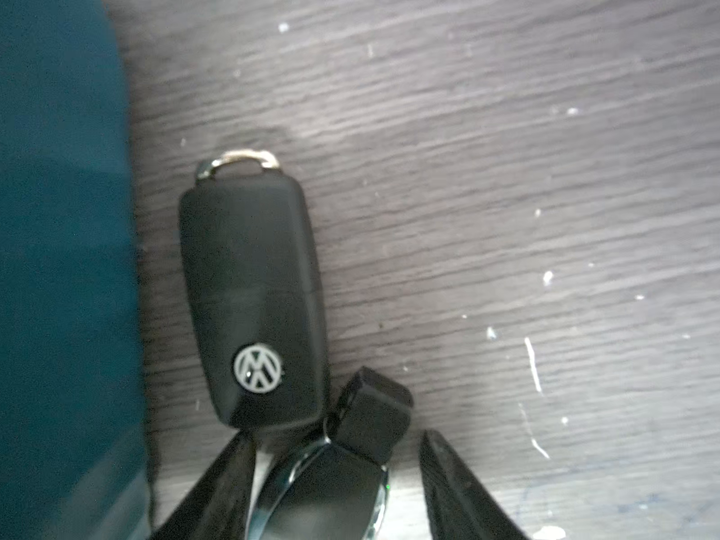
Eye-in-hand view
Operator: The black VW key seen at (255, 304) within 1 inch of the fingers' ends?
[A] Yes [B] No
Robot: B
Operator: the depth at the chrome-rimmed car key seen at (325, 496)?
[A] 5.0 inches [B] 2.0 inches [C] 3.2 inches
Robot: C
Operator: How far do I shift left or right to line up with the chrome-rimmed car key seen at (325, 496)? Measure in inches.
Robot: left by 0.3 inches
